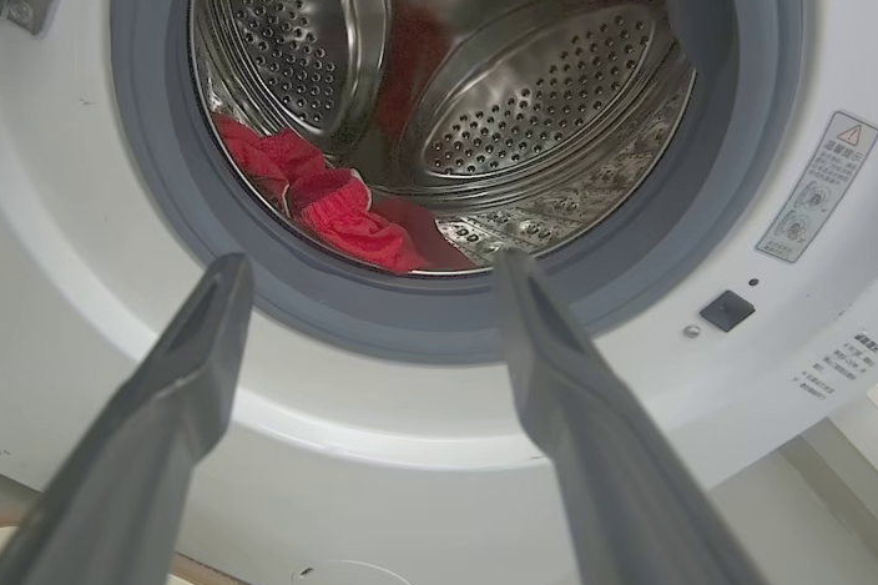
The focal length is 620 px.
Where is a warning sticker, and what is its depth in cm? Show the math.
Pixel: (851, 136)
Edge pixels: (778, 257), (859, 120)
Apparent size = sqrt((859 - 778)^2 + (257 - 120)^2) = 159 px
Real size ≈ 8.1 cm
Depth = focal length * real size / apparent size = 620 * 8.1 / 159 = 31.6 cm
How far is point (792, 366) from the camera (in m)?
0.348
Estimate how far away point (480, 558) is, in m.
0.484
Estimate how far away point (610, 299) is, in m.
0.361
